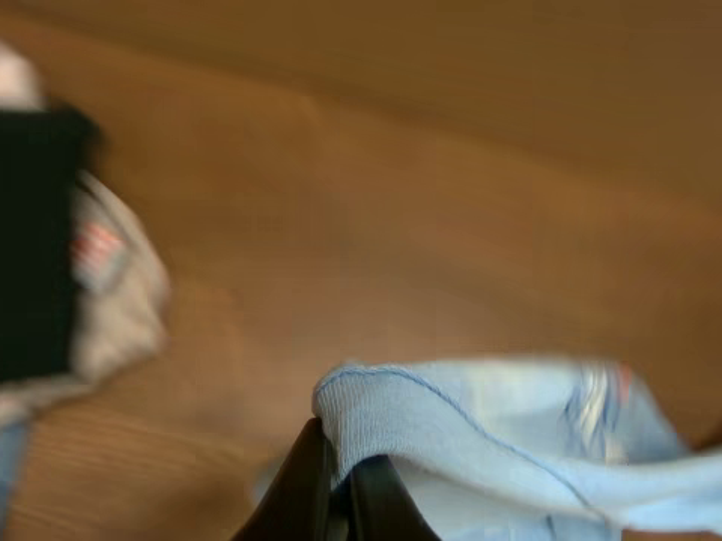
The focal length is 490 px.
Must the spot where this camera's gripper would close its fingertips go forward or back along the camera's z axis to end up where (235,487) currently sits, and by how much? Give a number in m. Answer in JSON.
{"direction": "forward", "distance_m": 0.266}

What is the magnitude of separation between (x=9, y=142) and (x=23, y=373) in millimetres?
157

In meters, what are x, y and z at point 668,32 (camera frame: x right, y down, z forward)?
(0.263, -0.204, 0.425)

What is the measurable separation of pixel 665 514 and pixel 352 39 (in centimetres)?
49.5

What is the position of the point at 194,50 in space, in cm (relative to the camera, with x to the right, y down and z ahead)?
(-18.2, -24.1, 52.5)

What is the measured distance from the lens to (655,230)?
56.7 centimetres

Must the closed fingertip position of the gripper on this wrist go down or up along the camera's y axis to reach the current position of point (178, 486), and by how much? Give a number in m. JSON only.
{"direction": "down", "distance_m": 0.126}

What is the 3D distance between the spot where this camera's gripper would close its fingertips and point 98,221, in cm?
30.5

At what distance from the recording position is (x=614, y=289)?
0.518m

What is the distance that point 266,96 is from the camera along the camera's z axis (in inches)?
20.85

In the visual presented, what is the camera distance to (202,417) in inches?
14.85

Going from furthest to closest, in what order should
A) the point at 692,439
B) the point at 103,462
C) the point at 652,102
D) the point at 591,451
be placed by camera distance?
the point at 652,102 → the point at 692,439 → the point at 591,451 → the point at 103,462

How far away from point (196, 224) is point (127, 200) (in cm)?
6.7

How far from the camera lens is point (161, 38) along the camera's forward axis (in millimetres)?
518

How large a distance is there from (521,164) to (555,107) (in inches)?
2.85

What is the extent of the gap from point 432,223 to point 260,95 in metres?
0.232

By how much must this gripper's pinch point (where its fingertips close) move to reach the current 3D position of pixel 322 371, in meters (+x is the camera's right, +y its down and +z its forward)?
(-0.028, 0.052, 0.319)

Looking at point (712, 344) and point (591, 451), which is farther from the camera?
point (712, 344)

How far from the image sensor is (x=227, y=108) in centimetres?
51.1

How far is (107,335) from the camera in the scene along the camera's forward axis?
0.329 m

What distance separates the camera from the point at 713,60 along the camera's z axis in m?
0.443

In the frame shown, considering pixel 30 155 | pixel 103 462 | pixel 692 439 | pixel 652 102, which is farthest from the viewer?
pixel 652 102

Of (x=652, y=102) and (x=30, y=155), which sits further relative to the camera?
(x=652, y=102)

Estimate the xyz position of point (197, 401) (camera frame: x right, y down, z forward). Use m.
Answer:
(-0.129, 0.104, 0.381)

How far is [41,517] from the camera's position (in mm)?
326

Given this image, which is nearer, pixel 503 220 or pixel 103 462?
pixel 103 462

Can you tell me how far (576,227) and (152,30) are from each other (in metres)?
0.505
